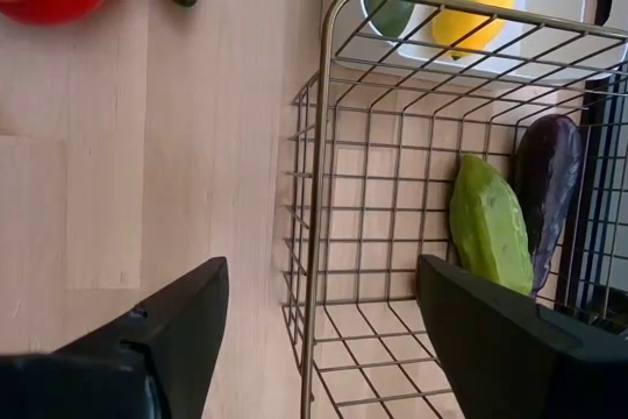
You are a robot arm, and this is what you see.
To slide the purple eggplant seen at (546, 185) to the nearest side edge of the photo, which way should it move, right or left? right
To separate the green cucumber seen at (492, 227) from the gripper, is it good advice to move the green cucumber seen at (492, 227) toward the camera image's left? no
